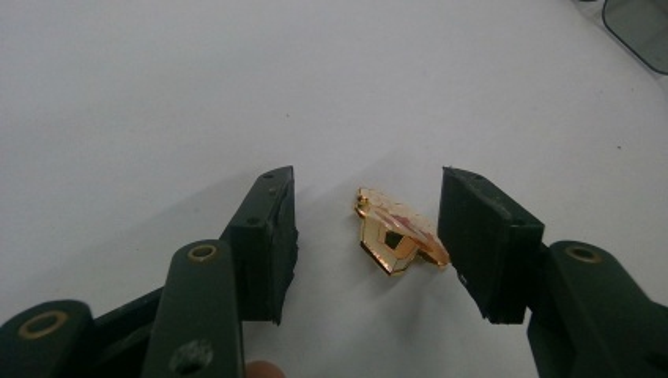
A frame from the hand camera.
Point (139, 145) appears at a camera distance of 11.3 centimetres.
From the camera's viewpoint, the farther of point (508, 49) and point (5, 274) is point (508, 49).
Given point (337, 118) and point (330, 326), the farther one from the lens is point (337, 118).
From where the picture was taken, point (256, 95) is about 13.0 centimetres away.
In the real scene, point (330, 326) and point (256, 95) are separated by 8.7 centimetres, point to point.
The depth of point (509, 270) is 7.0 centimetres.
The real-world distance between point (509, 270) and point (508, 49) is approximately 14.5 centimetres.
